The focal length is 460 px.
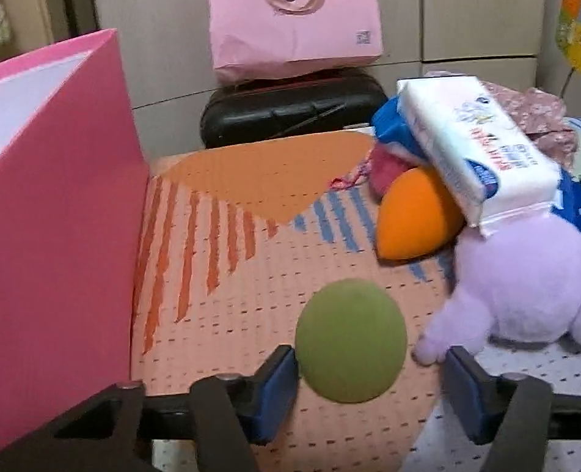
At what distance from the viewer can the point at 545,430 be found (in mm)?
68

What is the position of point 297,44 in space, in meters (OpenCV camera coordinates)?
(0.004, -0.340, 0.767)

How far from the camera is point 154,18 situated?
0.827 metres

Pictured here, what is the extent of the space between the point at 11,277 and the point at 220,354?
103 mm

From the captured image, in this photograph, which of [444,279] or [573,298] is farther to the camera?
[444,279]

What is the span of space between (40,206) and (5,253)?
0.096 feet

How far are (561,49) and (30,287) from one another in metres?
0.983

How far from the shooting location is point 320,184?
0.280 meters

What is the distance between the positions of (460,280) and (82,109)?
0.170 m

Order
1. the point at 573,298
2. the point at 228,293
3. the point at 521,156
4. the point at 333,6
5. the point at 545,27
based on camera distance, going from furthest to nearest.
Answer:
1. the point at 545,27
2. the point at 333,6
3. the point at 228,293
4. the point at 521,156
5. the point at 573,298

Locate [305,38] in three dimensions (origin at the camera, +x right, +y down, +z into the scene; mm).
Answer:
(18, -353, 765)

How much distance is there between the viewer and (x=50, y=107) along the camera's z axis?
5.36 inches

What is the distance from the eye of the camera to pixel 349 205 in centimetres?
25.8

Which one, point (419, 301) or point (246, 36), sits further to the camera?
point (246, 36)

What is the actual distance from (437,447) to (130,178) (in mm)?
210

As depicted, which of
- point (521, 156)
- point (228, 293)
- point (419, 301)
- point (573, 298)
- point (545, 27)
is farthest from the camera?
point (545, 27)

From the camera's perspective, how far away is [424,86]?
19.7 centimetres

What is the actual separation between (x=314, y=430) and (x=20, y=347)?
0.331ft

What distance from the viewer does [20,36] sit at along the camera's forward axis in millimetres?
876

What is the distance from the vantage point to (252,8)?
75.1 cm

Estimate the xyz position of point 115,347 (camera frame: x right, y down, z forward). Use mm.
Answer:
(-70, 42, 166)

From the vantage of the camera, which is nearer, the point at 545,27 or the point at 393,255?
the point at 393,255

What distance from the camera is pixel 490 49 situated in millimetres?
965
